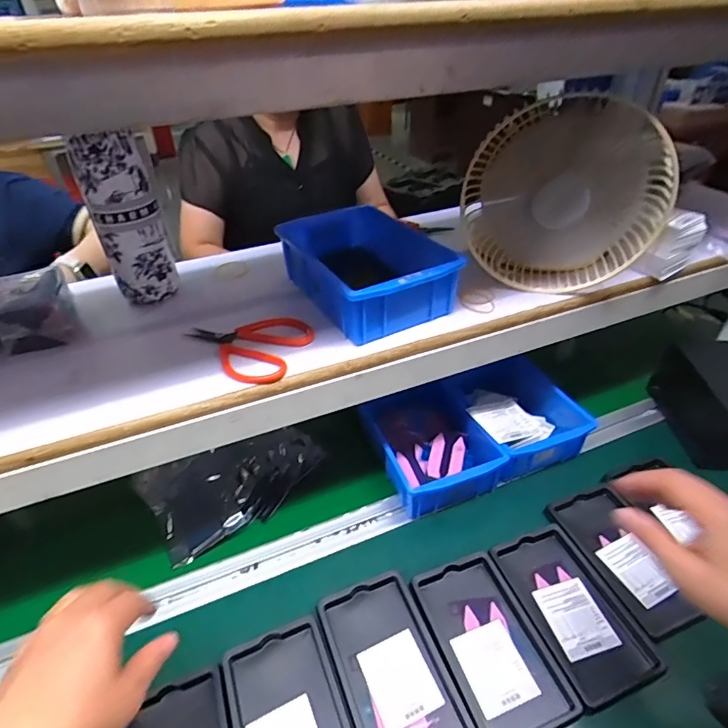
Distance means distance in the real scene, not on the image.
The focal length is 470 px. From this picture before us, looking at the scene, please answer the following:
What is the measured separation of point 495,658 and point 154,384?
1.661ft

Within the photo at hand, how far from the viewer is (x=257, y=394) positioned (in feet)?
1.38

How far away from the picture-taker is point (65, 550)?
31.47 inches

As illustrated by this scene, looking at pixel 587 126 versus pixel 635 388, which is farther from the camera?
pixel 635 388

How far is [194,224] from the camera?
95.6 centimetres

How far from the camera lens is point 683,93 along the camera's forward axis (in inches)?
81.59

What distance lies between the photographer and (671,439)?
680 mm

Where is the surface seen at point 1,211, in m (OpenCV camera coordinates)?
(-0.677, -0.285, 0.882)

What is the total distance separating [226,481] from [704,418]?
2.199ft

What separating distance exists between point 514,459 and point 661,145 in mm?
356

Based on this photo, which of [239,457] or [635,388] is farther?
[635,388]

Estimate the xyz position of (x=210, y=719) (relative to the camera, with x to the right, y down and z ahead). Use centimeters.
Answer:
(-13.2, 30.5, 40.6)

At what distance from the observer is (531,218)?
0.51m

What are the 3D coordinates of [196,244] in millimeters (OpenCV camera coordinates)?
(-341, -243, 963)

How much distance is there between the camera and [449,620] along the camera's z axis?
1.546 feet

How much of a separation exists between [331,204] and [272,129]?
0.20 m

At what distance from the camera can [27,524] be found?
0.77 metres

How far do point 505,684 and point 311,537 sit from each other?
24.6 centimetres

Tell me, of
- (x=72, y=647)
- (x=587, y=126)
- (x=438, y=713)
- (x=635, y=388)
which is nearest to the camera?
(x=72, y=647)

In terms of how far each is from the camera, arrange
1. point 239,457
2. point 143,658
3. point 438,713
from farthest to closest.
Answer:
point 239,457
point 438,713
point 143,658

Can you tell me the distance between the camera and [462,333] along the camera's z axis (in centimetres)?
48.6

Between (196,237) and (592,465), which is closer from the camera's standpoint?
(592,465)

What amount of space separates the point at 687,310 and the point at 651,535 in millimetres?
578
